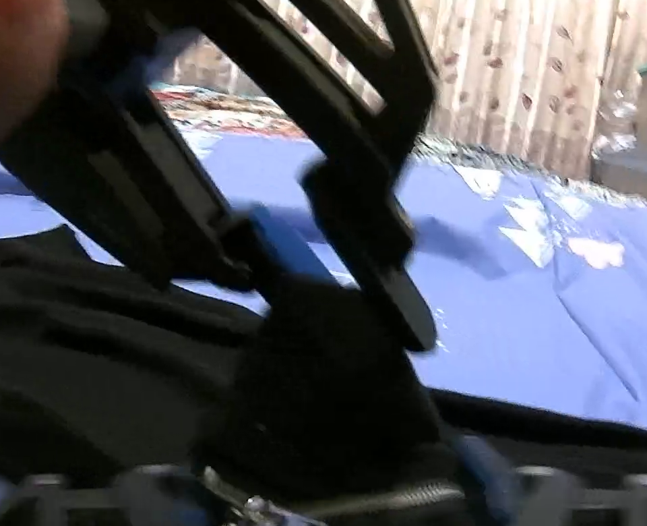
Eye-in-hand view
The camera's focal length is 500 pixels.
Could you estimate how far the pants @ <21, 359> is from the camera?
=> 23.4 cm
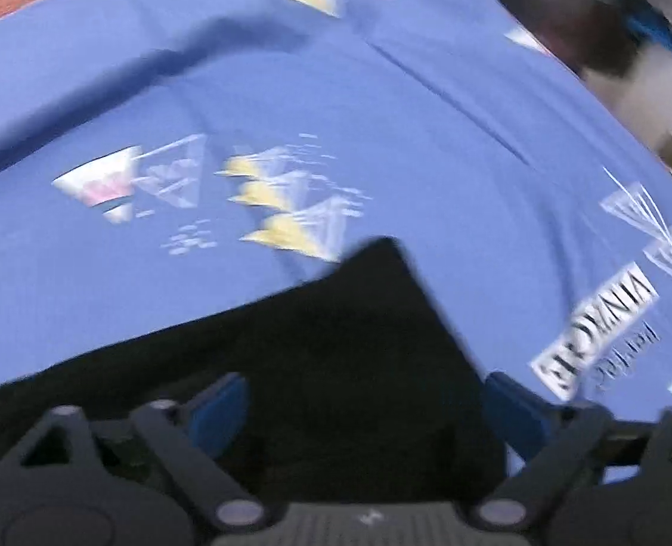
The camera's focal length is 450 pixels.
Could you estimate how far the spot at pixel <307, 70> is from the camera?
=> 45.2 cm
